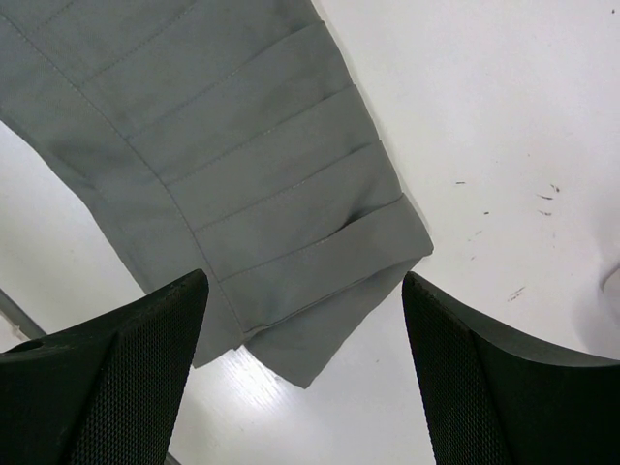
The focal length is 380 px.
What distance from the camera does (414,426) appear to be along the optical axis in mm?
358

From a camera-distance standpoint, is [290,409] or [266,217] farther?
[290,409]

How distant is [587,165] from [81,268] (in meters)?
0.42

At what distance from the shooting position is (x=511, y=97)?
0.30 metres

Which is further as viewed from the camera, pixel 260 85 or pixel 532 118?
pixel 532 118

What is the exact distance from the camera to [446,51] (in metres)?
0.29

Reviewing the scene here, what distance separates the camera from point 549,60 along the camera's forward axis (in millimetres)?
299

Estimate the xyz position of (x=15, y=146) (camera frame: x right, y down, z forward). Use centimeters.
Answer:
(-21.6, -5.9, 26.9)

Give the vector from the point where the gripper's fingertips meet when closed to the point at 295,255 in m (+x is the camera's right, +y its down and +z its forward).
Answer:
(-0.013, 0.002, 0.160)

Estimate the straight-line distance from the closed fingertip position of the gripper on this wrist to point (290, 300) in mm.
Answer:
172

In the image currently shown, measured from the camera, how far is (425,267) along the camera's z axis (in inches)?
12.81

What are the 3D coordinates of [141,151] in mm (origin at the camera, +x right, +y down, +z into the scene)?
(-130, -58, 279)

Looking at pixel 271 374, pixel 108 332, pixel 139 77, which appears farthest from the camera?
pixel 271 374

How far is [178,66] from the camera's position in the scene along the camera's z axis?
269 mm

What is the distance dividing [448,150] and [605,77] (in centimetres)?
14.4

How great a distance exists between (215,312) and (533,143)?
0.30 m

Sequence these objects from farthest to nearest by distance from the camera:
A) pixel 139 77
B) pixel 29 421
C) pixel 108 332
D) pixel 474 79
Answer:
pixel 474 79 → pixel 139 77 → pixel 108 332 → pixel 29 421

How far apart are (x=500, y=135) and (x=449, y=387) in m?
0.27

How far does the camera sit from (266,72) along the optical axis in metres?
0.28

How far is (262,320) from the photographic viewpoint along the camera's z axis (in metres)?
0.32

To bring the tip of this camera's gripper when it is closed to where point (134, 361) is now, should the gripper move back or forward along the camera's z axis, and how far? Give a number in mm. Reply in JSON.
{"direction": "back", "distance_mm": 58}

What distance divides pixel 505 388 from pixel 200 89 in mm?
272

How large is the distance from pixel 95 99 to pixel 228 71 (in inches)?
3.79

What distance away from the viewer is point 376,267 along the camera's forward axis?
1.040 feet

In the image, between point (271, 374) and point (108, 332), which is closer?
point (108, 332)

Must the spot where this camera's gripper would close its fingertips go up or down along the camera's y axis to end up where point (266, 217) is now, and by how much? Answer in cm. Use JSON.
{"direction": "up", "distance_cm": 2.9}

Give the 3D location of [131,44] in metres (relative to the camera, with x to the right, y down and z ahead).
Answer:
(-0.131, -0.130, 0.263)
